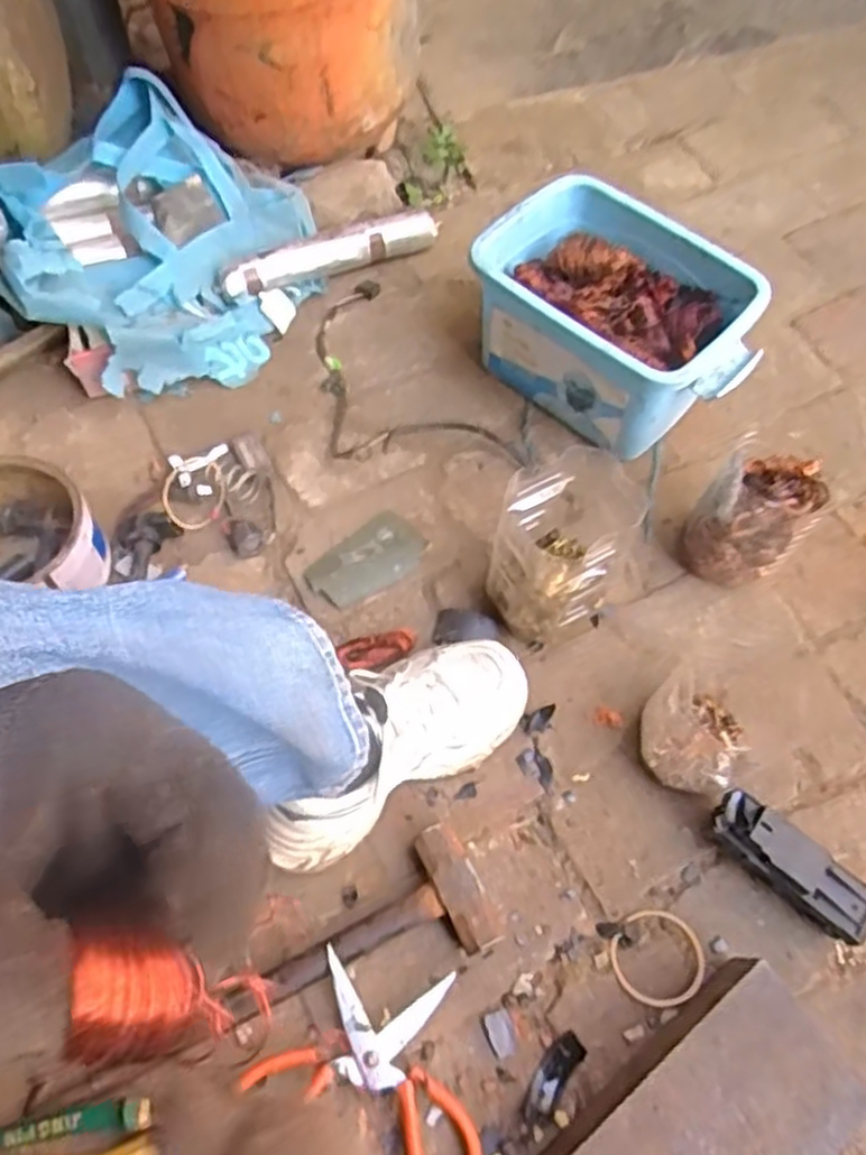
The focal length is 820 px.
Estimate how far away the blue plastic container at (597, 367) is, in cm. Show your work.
Edge pixels: (476, 238), (732, 390)
Real size ≈ 31.2 cm
Size in pixels = √((732 − 476)² + (390 − 238)²) = 298 px
Depth = focal length × real size ÷ size in pixels = 820 × 31.2 ÷ 298 = 85.9 cm
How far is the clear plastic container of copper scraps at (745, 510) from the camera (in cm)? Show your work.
Edge pixels: (797, 457), (705, 581)
Real size ≈ 14.5 cm
Size in pixels = √((797 − 705)² + (581 − 457)²) = 154 px
Depth = focal length × real size ÷ size in pixels = 820 × 14.5 ÷ 154 = 77.2 cm
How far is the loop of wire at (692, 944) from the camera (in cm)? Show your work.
Edge pixels: (657, 909), (657, 1009)
Real size ≈ 7.9 cm
Size in pixels = 1009 − 909 = 100 px
Depth = focal length × real size ÷ size in pixels = 820 × 7.9 ÷ 100 = 64.8 cm
